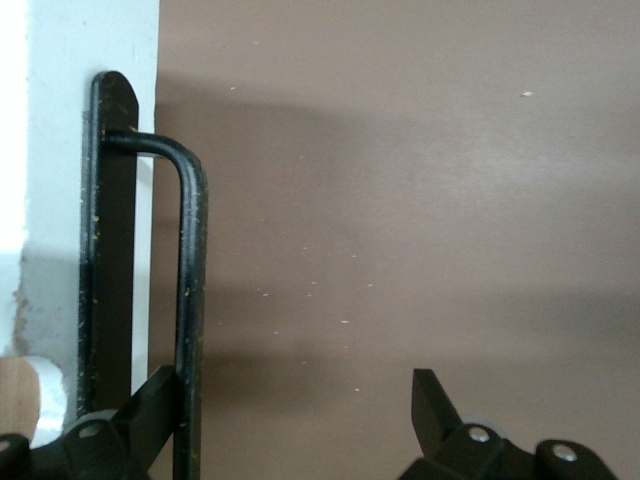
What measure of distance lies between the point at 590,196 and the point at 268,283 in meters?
0.254

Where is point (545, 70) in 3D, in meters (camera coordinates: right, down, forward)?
(0.168, -0.132, 0.291)

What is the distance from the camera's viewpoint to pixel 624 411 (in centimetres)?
29.5

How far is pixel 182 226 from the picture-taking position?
0.137m

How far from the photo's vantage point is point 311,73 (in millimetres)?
291

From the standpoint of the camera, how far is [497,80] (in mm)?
291

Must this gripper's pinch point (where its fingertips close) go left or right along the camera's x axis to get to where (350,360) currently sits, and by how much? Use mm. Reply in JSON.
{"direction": "right", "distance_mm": 31}

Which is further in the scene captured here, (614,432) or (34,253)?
(614,432)

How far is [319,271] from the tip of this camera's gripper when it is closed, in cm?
13.6

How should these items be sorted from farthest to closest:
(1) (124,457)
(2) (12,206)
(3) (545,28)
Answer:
1. (3) (545,28)
2. (2) (12,206)
3. (1) (124,457)

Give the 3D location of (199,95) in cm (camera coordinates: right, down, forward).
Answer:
(-9.4, -11.3, 29.2)

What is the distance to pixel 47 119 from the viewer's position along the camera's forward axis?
0.415 feet

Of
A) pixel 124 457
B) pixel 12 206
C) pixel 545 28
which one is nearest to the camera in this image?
pixel 124 457

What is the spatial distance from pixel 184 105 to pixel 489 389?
318mm

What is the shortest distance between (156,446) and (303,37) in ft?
0.916

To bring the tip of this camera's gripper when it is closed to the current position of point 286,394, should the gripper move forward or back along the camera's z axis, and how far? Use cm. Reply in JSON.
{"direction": "forward", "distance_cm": 13.1}

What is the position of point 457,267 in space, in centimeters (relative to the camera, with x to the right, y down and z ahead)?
(10.2, 1.8, 29.4)

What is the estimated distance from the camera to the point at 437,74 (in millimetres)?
291

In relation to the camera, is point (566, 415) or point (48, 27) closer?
point (48, 27)

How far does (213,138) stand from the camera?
0.293 m

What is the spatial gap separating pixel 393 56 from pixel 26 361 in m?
0.287

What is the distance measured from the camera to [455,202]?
11.53 inches

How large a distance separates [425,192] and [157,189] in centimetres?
20.5

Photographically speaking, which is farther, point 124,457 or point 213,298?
point 213,298

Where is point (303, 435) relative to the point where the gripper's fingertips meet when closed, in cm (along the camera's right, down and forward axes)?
(-0.5, 8.4, 13.2)

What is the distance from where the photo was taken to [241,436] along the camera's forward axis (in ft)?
0.972

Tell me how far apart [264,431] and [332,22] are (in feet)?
1.035
